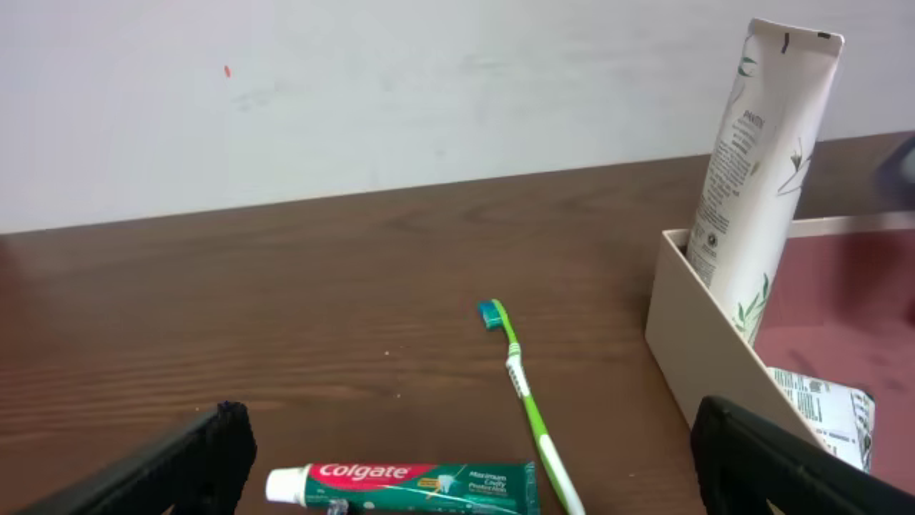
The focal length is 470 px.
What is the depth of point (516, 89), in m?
0.568
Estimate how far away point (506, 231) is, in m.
0.503
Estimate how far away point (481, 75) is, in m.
0.556
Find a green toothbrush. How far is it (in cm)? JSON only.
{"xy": [493, 314], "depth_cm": 37.5}
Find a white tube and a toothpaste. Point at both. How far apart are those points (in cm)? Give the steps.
White tube: at (789, 59), depth ≈ 20.6 cm
Toothpaste: at (462, 487), depth ≈ 24.3 cm
Difference across the image ≈ 25.6 cm
Depth difference = 24.3 − 20.6 = 3.7 cm
Straight-line distance = √(difference across the image² + depth difference²) = √(25.6² + 3.7²) = 25.9 cm
